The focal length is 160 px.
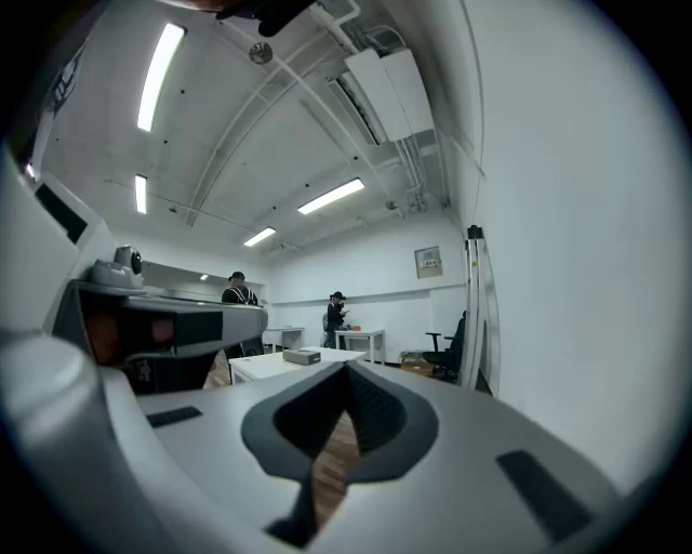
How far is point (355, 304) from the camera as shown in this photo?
3.590 m

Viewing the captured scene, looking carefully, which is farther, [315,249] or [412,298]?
[315,249]

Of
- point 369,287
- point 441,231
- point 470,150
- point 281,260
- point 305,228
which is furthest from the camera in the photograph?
point 281,260

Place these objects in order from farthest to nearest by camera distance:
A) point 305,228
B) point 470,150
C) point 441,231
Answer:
1. point 305,228
2. point 441,231
3. point 470,150

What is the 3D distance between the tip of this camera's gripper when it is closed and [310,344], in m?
4.428

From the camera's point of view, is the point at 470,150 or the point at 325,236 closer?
the point at 470,150

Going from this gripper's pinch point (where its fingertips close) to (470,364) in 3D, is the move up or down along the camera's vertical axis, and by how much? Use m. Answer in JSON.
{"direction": "down", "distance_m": 0.752}

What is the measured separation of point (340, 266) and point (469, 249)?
2781mm

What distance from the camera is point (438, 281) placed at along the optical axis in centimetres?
266.6

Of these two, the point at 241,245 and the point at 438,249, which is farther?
the point at 241,245

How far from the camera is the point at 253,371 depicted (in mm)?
726

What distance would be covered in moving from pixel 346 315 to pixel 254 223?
10.740 feet

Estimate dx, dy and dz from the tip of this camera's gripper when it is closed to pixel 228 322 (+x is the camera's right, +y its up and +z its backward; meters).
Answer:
(-0.075, 0.024, 0.011)

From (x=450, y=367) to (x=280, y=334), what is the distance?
4.613 m

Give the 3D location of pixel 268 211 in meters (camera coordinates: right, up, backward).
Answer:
(-1.806, 1.588, -3.370)

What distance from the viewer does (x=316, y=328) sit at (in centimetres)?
407.9

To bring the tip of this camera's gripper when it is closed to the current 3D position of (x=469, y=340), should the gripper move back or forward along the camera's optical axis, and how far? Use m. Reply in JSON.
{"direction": "forward", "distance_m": 1.215}

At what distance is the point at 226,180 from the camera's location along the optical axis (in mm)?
2341

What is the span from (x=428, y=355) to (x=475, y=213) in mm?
1889

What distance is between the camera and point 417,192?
250.6cm

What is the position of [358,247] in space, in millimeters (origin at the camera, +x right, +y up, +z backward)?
(245, 761, -3647)

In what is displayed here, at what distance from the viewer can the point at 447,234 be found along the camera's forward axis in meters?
2.663

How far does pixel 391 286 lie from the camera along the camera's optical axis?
3.122 m

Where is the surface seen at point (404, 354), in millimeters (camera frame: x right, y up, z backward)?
(1000, -1284, -2633)

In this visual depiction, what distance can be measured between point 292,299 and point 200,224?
336.0 centimetres

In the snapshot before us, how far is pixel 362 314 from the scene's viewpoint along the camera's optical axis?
3453mm

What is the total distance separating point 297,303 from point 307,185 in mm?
3096
